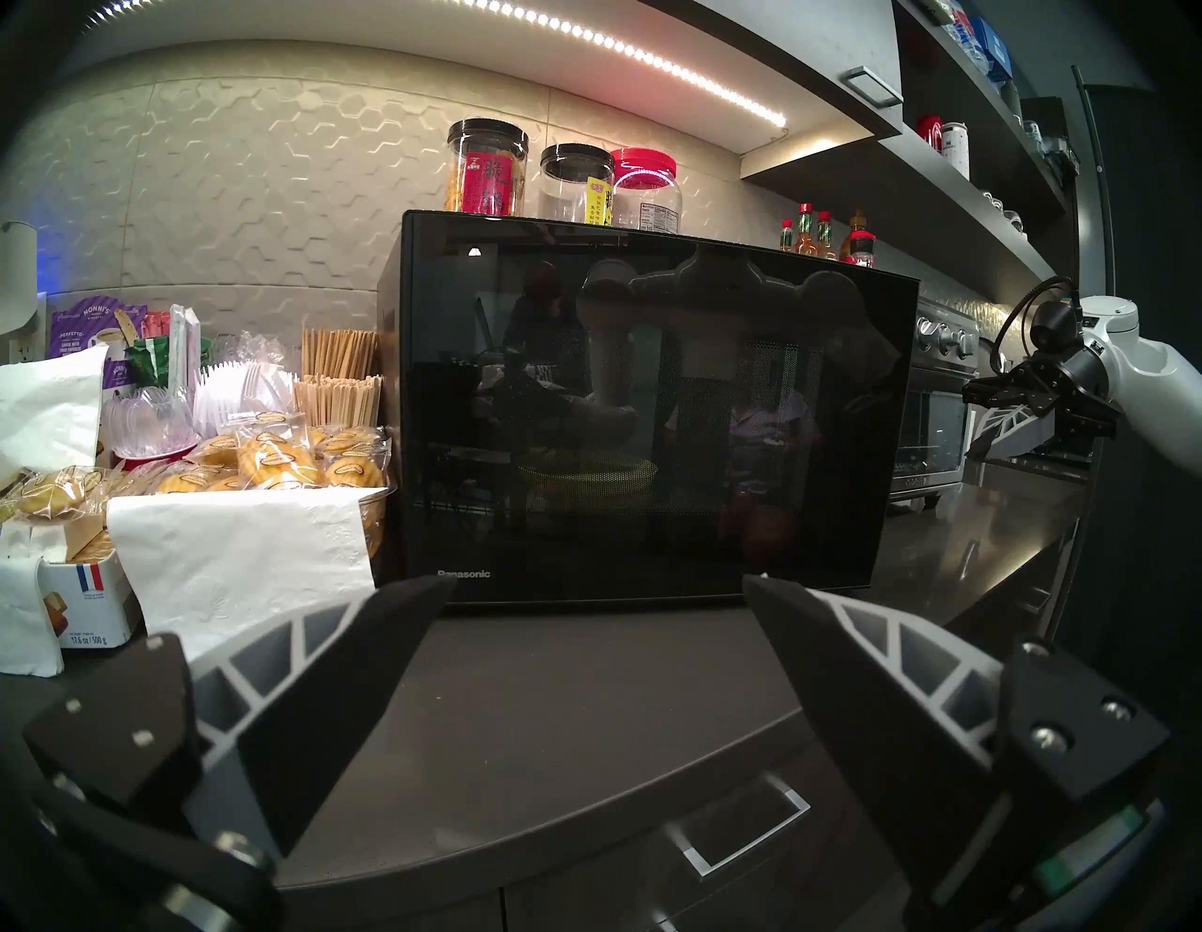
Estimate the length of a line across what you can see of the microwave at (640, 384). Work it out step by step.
Actual size ≈ 29.0 cm
Edges: (623, 603), (652, 232)
Size in pixels = √((652 − 623)² + (603 − 232)²) = 372 px
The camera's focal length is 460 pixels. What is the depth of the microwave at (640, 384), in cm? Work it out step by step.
Depth = focal length × actual size / size in pixels = 460 × 29.0 / 372 = 35.9 cm
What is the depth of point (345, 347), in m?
0.558
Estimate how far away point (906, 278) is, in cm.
36.8
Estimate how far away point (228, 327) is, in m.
0.543
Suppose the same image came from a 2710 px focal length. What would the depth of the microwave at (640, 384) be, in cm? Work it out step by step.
Depth = focal length × actual size / size in pixels = 2710 × 29.0 / 372 = 211.3 cm
